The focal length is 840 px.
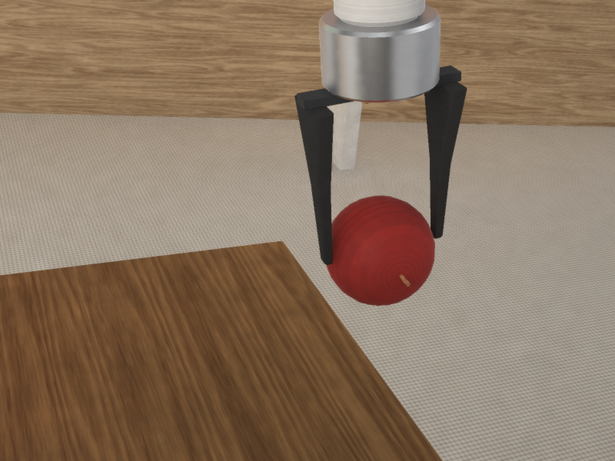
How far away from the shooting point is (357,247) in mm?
496

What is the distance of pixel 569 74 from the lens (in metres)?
3.700

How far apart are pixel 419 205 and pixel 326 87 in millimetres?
2545

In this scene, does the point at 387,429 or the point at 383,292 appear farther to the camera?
the point at 387,429

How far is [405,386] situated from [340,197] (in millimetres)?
1041

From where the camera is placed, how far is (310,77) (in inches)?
138.74

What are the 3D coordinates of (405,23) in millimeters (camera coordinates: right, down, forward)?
(50, -106, 431)

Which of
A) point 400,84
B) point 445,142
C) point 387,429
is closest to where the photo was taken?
point 400,84

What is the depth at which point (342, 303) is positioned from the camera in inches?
93.41

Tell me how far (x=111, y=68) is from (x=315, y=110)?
308.6 centimetres

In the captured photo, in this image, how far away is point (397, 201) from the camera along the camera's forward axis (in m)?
0.513

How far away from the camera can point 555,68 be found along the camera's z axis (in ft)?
12.059

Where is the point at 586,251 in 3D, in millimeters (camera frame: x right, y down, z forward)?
(918, 70, 2772)

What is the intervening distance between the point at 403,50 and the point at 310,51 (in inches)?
122.50

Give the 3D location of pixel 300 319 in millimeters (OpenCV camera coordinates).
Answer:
(-8, 105, 994)

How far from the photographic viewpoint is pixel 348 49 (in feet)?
1.406

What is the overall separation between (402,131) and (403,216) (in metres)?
3.138

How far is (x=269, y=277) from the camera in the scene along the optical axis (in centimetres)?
106.9

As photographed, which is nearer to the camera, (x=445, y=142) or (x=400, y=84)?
(x=400, y=84)

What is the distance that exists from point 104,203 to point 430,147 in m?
2.396

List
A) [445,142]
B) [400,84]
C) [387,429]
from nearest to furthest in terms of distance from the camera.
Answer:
1. [400,84]
2. [445,142]
3. [387,429]

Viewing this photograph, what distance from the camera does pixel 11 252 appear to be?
8.086 feet

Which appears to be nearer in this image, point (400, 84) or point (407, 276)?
point (400, 84)
